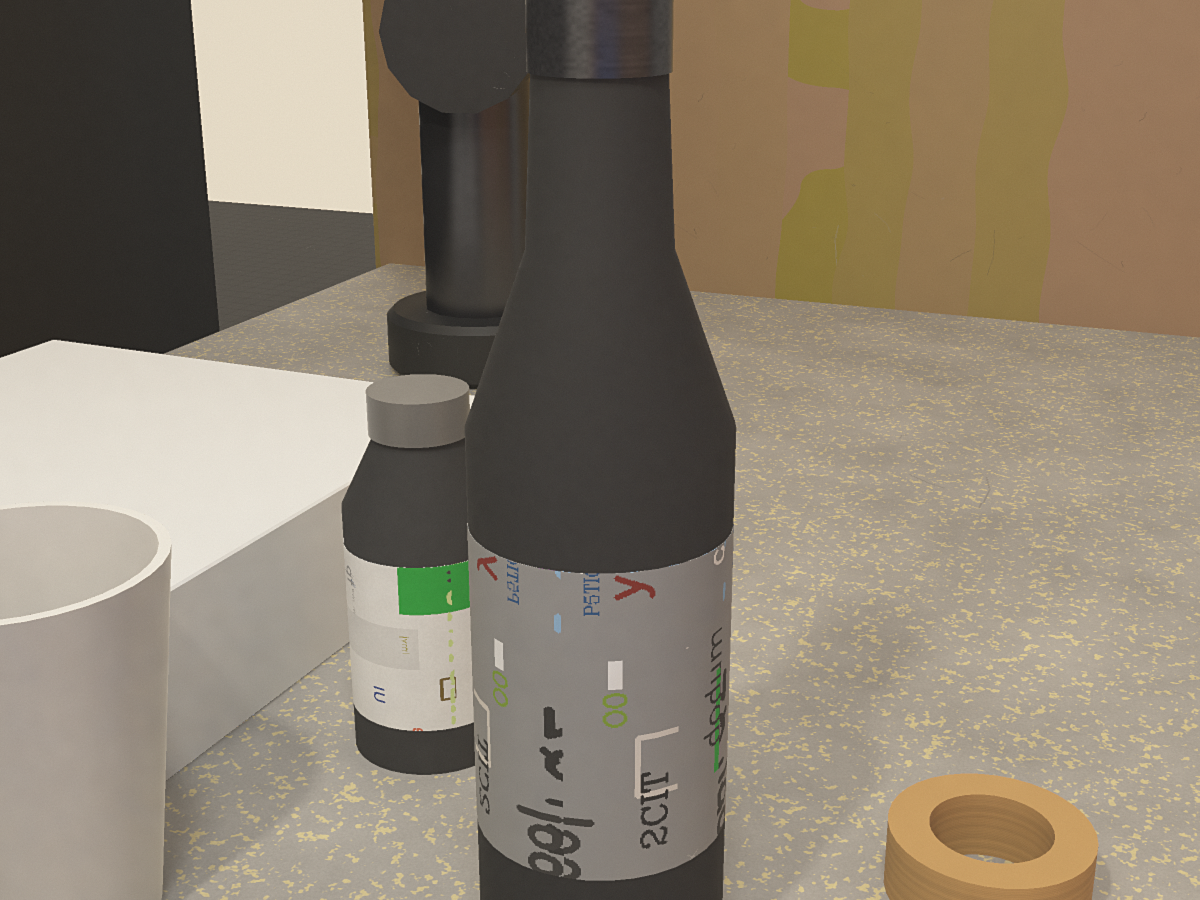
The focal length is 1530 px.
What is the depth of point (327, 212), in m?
5.502
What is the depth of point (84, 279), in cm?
108.3
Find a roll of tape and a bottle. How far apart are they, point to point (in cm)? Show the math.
Roll of tape: at (987, 831), depth ≈ 41.8 cm
Bottle: at (411, 579), depth ≈ 43.9 cm
Offset in the image plane ≈ 17.3 cm
Depth offset = 43.9 - 41.8 = 2.1 cm
Total distance = √(offset in the image plane² + depth offset²) = √(17.3² + 2.1²) = 17.4 cm
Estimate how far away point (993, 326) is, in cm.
95.8
